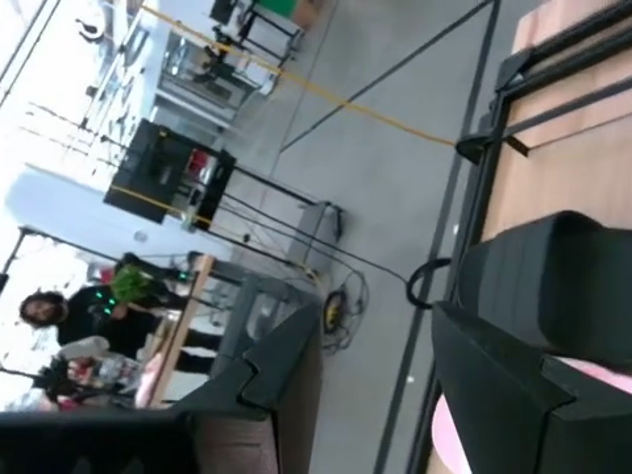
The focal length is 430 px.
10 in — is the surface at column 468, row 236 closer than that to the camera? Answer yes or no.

no

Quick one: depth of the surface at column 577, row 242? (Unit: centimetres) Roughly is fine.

The distance from the camera to the surface at column 577, row 242 is 28 cm.

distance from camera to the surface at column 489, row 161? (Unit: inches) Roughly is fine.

The surface at column 489, row 161 is at a depth of 25 in.

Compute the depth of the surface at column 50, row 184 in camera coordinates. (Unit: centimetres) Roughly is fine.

The distance from the camera to the surface at column 50, row 184 is 353 cm.

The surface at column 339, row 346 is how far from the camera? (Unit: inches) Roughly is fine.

The surface at column 339, row 346 sits 99 in from the camera.

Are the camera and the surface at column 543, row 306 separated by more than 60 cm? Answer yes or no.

no

